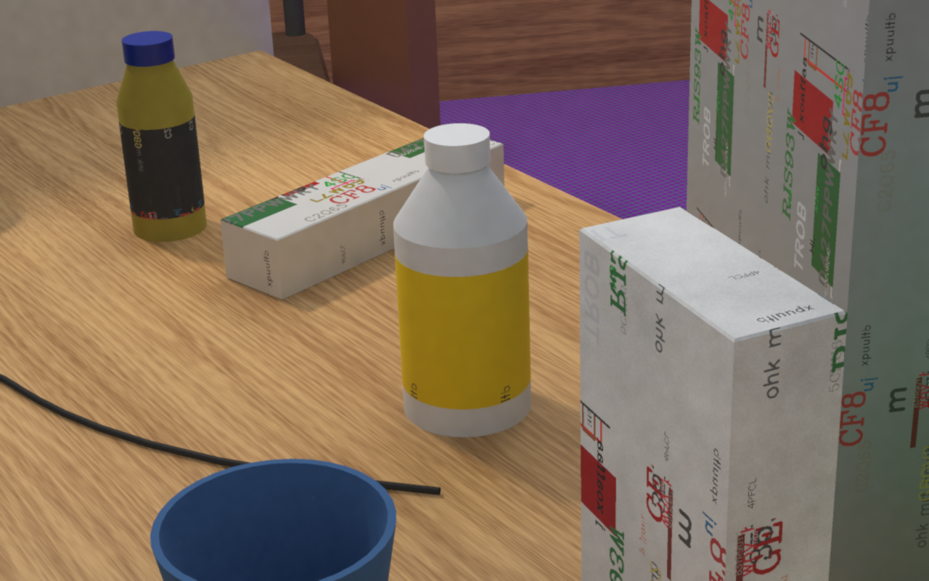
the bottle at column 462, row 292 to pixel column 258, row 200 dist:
0.35 metres
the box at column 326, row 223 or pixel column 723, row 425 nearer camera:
Pixel column 723, row 425
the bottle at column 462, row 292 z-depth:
0.74 metres
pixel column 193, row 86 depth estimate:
1.27 metres
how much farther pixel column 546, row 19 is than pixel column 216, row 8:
2.05 metres
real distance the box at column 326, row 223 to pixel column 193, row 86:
0.39 metres
